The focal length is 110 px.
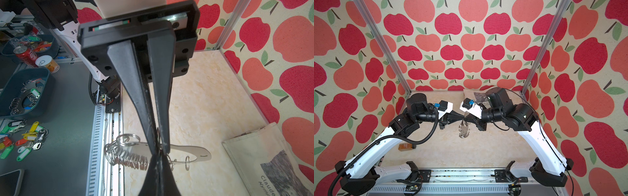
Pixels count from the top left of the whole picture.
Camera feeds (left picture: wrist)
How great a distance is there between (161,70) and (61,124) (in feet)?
2.054

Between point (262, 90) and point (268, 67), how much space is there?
0.111m

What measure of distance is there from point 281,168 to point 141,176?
1.639 ft

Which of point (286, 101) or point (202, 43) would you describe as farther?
point (202, 43)

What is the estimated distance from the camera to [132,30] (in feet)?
0.262

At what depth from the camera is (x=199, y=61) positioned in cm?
74.4

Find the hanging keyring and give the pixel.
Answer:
[186, 159]

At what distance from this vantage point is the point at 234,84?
666 mm

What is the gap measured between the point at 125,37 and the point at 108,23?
0.073ft

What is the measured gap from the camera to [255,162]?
1.319ft

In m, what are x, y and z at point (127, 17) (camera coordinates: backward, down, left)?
(-0.085, -0.055, 0.024)

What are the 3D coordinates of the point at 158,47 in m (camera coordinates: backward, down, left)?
(-0.077, -0.030, 0.000)

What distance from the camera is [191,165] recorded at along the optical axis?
1.473 ft

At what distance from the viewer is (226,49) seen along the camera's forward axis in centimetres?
79.9

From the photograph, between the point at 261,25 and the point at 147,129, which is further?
the point at 261,25

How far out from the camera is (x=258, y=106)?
0.608 meters

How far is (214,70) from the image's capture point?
71.1 cm

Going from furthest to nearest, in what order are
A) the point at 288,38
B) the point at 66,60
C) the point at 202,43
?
1. the point at 202,43
2. the point at 66,60
3. the point at 288,38
